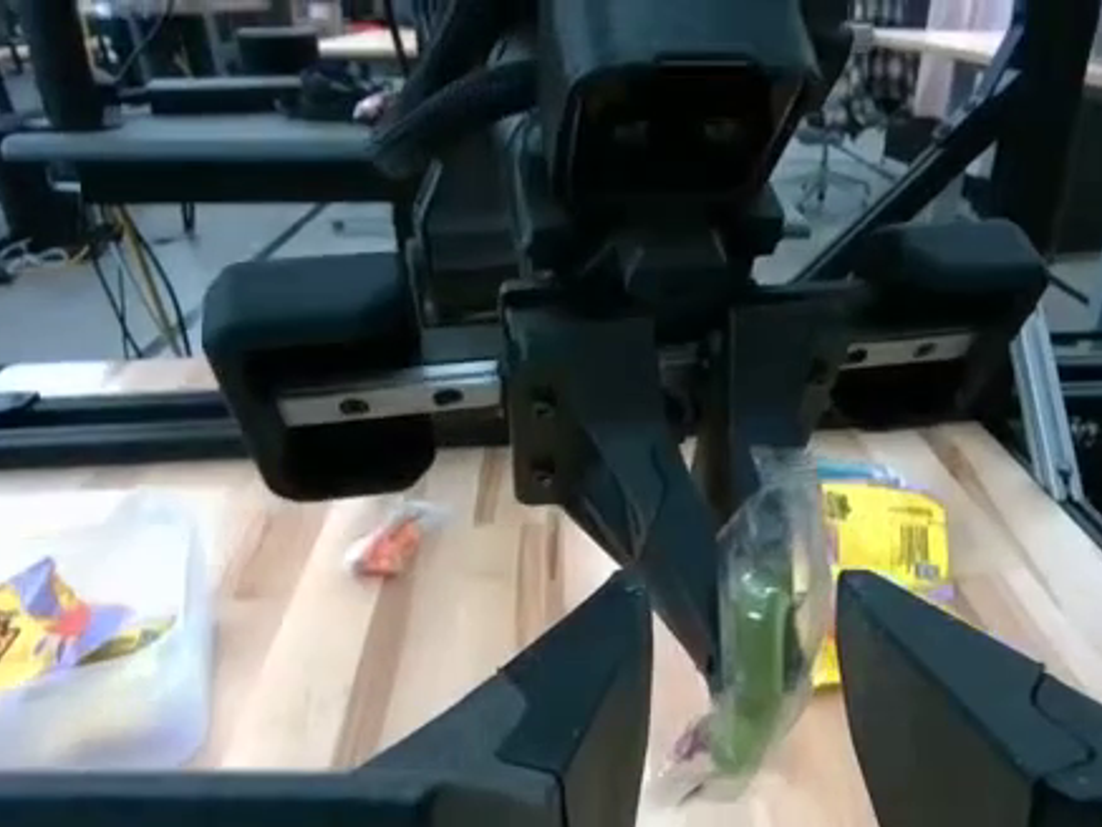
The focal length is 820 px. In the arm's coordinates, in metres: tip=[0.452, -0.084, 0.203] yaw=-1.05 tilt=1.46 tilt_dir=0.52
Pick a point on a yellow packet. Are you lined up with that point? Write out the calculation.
Yellow packet: pixel (886, 520)
Where the gripper would land if it went straight down: below the picture
Gap right in the picture ~ 0.114 m
Gap up in the picture ~ 0.311 m
Picture right, in the arm's axes = (cos(yaw), sin(yaw)) = (cos(-1.05), sin(-1.05)) = (0.498, -0.867)
Picture up, in the arm's axes = (-sin(yaw), cos(yaw)) = (0.867, 0.498)
Move = gap right * picture right + gap up * picture up = 0.114 * (0.498, -0.867) + 0.311 * (0.867, 0.498) = (0.326, 0.056) m
Goal = tip + move = (0.452, -0.084) + (0.326, 0.056) = (0.778, -0.028) m
Distance to move = sqrt(0.326**2 + 0.056**2) = 0.331 m
Lined up (within 0.02 m)? 0.331 >= 0.02, so no
